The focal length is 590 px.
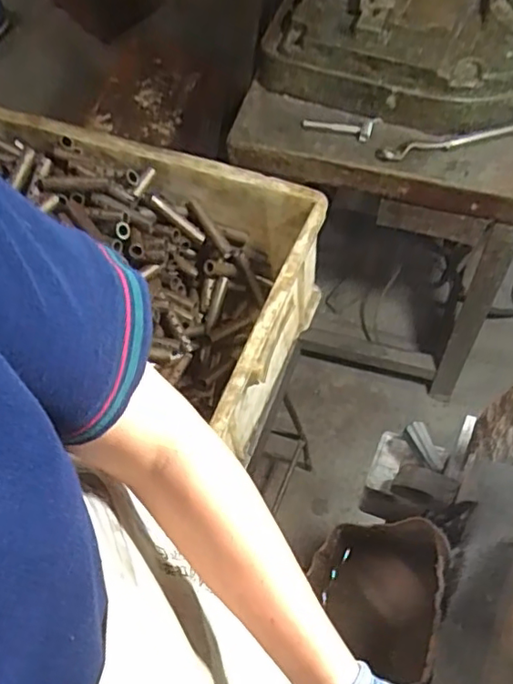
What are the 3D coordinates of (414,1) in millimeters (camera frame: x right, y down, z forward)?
(274, -551, 1231)

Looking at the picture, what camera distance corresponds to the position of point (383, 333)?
5.461 ft

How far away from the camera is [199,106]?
1.463 meters

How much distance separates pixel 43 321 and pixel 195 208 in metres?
0.572

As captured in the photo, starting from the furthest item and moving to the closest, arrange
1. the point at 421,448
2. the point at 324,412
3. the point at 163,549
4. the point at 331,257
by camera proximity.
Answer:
the point at 331,257
the point at 324,412
the point at 421,448
the point at 163,549

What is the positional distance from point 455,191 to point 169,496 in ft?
2.731

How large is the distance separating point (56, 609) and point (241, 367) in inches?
15.50

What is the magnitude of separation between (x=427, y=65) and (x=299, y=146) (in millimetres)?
228

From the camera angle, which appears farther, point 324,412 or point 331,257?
point 331,257

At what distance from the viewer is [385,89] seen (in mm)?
1091

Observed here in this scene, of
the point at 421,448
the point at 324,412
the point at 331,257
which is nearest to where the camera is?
the point at 421,448

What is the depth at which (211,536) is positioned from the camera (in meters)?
0.357

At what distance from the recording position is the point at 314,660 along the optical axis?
34.0cm

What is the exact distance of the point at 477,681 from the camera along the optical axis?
482 mm

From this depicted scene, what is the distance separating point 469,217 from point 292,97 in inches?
14.25

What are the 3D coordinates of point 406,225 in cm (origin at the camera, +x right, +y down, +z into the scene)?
(26.9, -18.4, 115.6)

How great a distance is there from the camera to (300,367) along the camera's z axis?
1645 millimetres

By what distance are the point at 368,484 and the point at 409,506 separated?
0.187 feet

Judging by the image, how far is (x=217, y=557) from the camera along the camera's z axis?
361mm

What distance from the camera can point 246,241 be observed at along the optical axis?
83.1cm

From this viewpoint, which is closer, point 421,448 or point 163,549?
point 163,549

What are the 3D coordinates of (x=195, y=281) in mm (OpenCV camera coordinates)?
(-79, -65, 825)

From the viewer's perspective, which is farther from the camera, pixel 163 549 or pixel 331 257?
pixel 331 257
